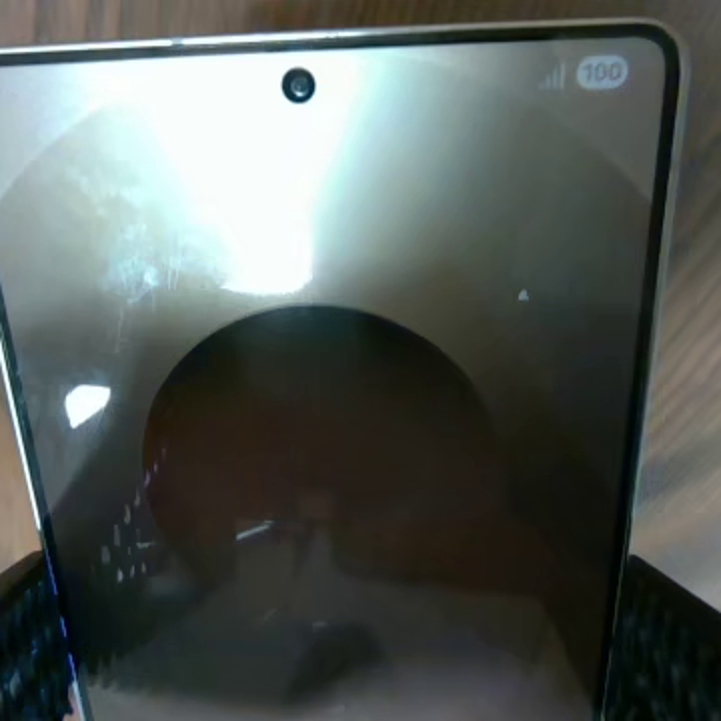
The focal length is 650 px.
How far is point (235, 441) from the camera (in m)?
0.081
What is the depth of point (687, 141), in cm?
18.9
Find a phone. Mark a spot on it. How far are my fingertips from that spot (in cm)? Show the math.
Where the fingertips would meet: pixel (344, 591), depth ≈ 9.5 cm
Phone: pixel (319, 227), depth ≈ 7.3 cm
Forward = object depth - fingertip depth = 7.3 - 9.5 = -2.2 cm
Right of the fingertips ≈ -0.3 cm
Down from the fingertips ≈ -4.9 cm
Straight-line distance = √(forward² + right² + down²) = √((-2.2)² + (-0.3)² + (-4.9)²) = 5.4 cm
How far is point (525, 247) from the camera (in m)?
0.073
